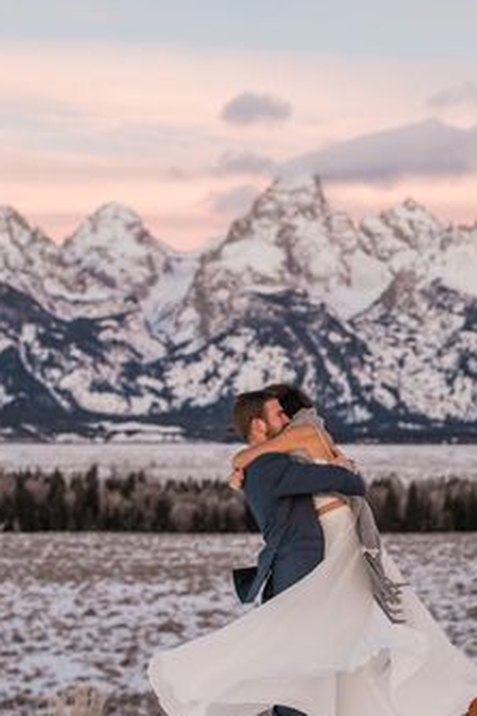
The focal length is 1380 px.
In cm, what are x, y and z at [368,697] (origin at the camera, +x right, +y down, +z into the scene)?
(65, 170, 676)

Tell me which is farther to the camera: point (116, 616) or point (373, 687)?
point (116, 616)

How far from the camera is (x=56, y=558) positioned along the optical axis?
29152mm

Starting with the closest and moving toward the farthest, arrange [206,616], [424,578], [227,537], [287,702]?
[287,702] → [206,616] → [424,578] → [227,537]

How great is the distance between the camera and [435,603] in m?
21.4

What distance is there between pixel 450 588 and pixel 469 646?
20.8 ft

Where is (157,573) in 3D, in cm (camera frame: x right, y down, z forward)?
(-153, 409, 2595)

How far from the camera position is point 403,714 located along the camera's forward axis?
6778mm

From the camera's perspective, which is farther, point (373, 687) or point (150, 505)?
point (150, 505)

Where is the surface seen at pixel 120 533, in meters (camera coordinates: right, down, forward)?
(-3.33, 5.00, 39.19)

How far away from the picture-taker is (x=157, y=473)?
74.6 m

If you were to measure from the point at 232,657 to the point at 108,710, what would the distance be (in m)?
7.47

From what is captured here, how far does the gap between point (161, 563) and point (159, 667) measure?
21.4 m

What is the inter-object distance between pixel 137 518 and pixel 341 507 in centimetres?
3428

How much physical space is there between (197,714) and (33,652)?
10.9 meters

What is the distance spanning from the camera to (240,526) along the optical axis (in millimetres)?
40462

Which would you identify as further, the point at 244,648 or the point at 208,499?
the point at 208,499

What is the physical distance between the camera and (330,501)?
23.0 feet

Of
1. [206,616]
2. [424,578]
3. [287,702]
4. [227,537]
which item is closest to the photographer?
[287,702]

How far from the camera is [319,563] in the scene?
6.91 m

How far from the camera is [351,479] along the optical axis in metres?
6.75

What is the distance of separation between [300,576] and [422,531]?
33849 mm

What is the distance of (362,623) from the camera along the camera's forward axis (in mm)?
6903
